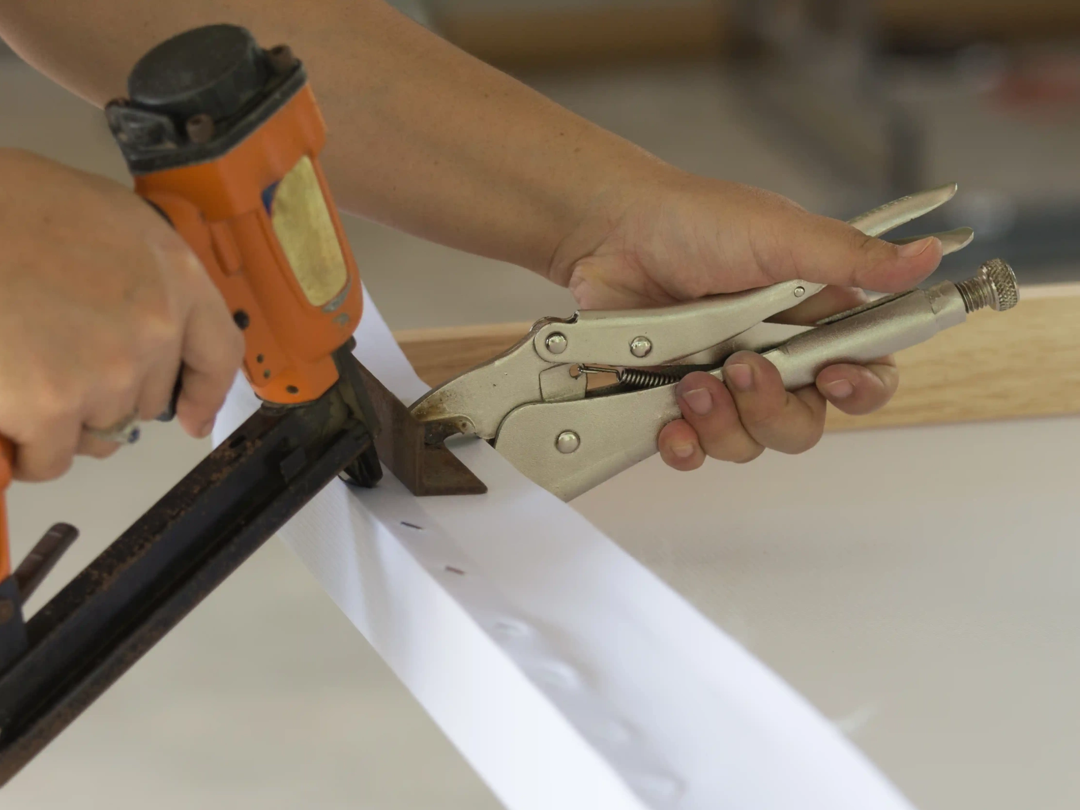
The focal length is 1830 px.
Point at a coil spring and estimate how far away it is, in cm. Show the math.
Pixel: (658, 375)
Edges: (619, 381), (714, 366)
Apparent size = sqrt((714 - 619)**2 + (381 - 366)**2) = 96 px
True size ~ 4.3 cm
Depth = focal length * true size / apparent size = 1830 * 4.3 / 96 = 82.0 cm
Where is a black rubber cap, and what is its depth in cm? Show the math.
Pixel: (200, 73)
Edges: (129, 88), (265, 60)
Apparent size = sqrt((265 - 129)**2 + (88 - 60)**2) = 139 px
True size ~ 4.8 cm
Depth = focal length * true size / apparent size = 1830 * 4.8 / 139 = 63.2 cm
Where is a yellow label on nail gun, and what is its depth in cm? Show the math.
Pixel: (309, 234)
Edges: (291, 169), (327, 302)
Apparent size = sqrt((327 - 291)**2 + (302 - 169)**2) = 138 px
True size ~ 5.0 cm
Depth = focal length * true size / apparent size = 1830 * 5.0 / 138 = 66.3 cm
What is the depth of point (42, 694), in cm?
65.3
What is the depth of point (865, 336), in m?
0.814
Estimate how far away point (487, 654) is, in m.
0.636
